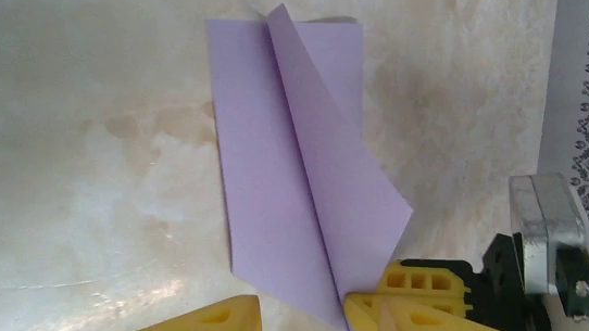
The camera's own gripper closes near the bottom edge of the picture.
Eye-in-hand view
- left/right distance from the fingertips to the paper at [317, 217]
- 0.1 centimeters left
- Report the depth value at the paper.
A. 21.7 centimeters
B. 13.9 centimeters
C. 8.8 centimeters
D. 5.6 centimeters
- A.
